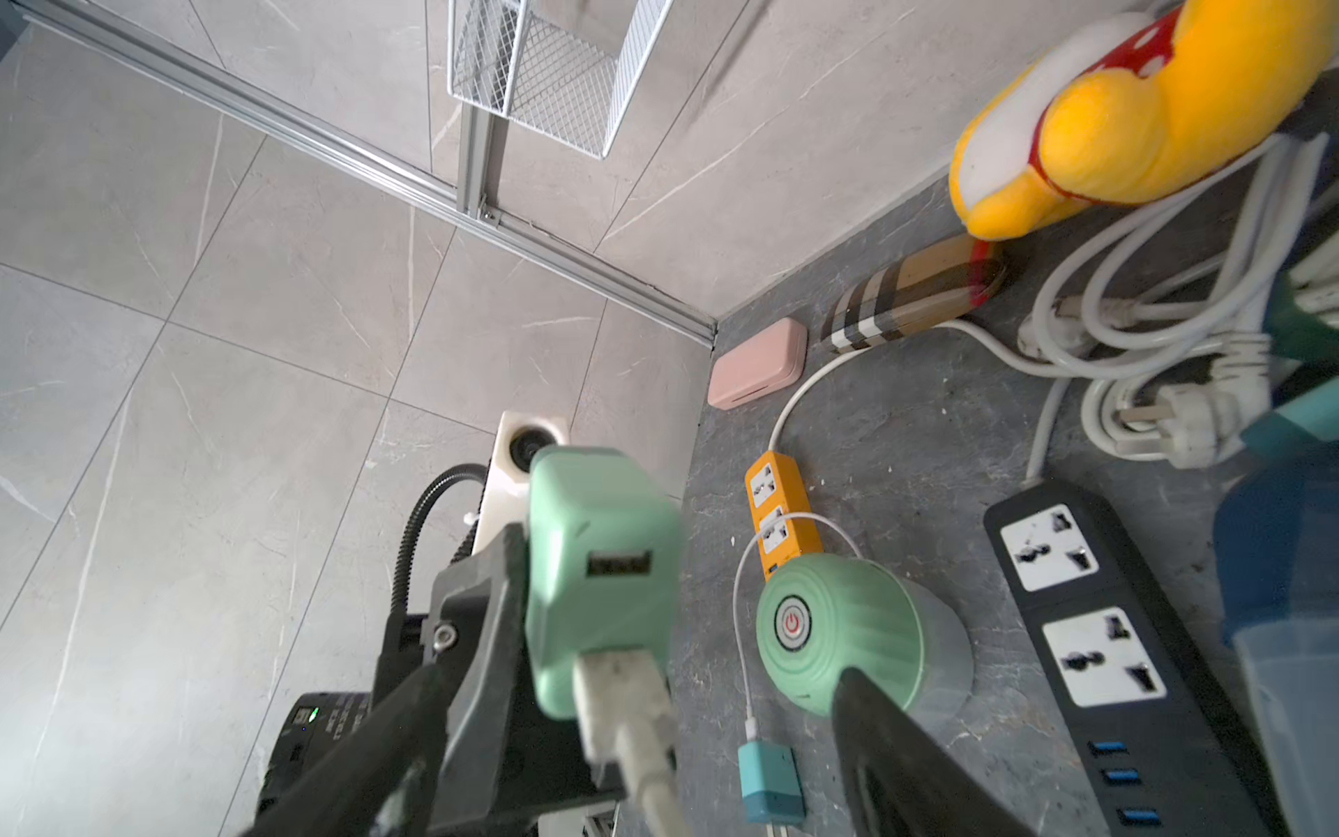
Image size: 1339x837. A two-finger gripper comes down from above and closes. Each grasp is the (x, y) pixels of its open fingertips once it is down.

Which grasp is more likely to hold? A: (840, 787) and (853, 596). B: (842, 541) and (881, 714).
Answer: B

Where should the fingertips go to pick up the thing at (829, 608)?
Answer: [[831, 724], [845, 550]]

